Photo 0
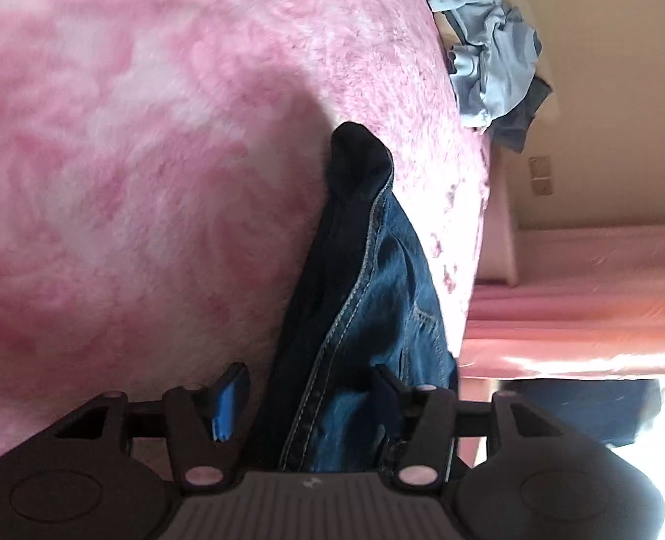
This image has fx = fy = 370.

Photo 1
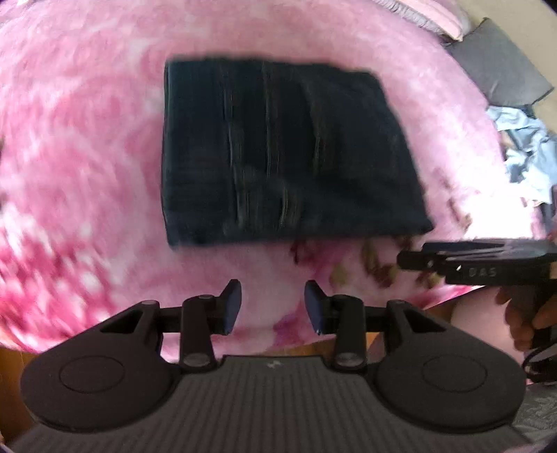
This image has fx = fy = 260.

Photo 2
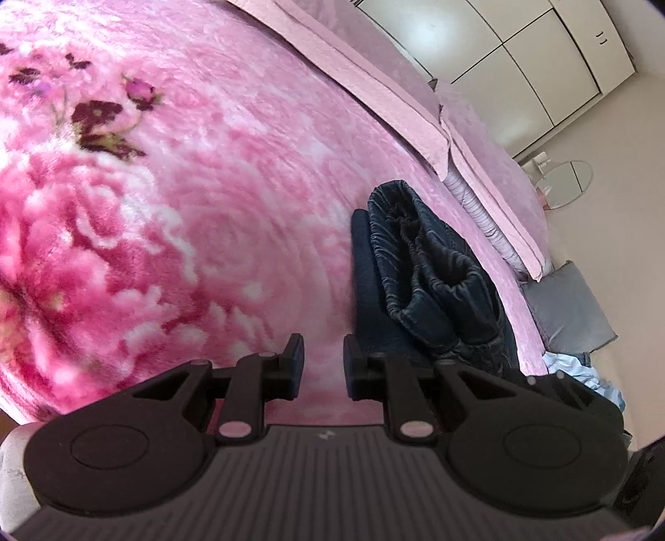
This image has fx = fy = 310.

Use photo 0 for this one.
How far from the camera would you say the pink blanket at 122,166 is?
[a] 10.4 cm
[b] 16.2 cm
a

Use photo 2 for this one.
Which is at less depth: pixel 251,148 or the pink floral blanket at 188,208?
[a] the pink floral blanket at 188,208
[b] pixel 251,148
a

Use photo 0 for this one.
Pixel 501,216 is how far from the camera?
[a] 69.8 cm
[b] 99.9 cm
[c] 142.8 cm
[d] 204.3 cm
b

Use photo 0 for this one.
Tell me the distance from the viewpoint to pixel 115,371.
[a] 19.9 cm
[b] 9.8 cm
b

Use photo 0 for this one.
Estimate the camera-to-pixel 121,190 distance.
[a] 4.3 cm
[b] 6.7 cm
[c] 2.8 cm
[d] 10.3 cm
d

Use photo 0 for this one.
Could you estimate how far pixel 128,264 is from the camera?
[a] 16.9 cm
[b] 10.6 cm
b

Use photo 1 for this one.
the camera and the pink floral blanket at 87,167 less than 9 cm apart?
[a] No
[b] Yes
a

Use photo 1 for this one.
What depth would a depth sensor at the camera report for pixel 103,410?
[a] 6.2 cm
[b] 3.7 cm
b

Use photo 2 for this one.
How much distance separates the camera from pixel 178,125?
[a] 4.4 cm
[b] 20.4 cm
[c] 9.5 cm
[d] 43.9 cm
b

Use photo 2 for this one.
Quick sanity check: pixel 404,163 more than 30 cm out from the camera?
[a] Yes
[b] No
a

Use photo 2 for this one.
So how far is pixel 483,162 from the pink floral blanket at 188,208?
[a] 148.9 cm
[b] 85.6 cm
b

